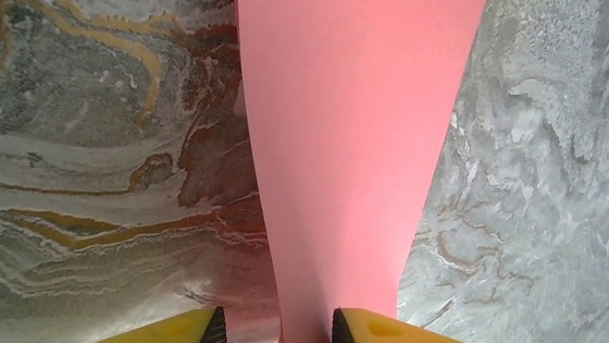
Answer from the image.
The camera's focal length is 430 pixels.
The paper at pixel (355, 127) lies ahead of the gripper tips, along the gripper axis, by 0.044 m.
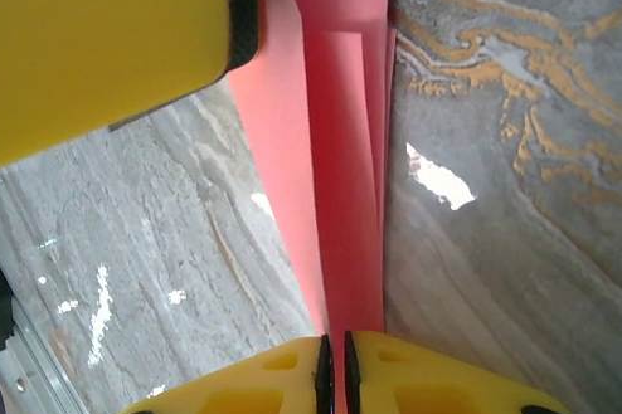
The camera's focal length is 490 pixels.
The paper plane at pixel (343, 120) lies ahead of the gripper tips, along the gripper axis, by 0.009 m.
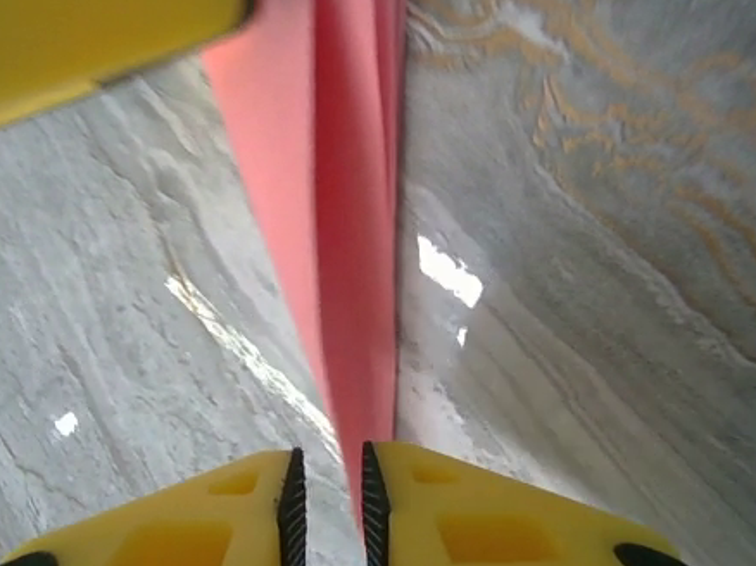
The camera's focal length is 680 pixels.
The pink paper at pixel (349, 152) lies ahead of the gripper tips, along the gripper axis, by 0.029 m.
